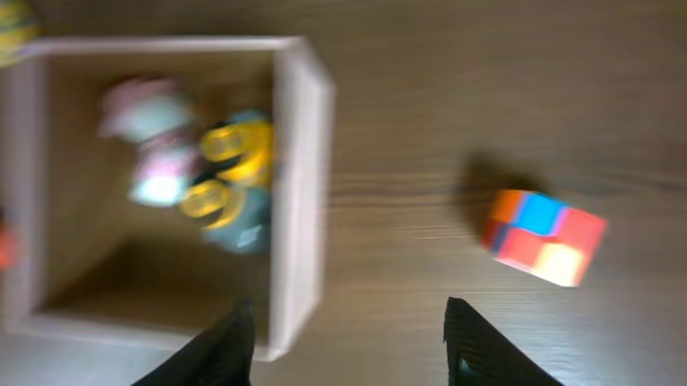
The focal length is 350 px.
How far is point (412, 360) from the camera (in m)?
0.291
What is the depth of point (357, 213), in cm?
29.6
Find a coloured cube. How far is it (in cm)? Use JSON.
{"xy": [542, 235], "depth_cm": 22.7}
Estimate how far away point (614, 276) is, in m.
0.266
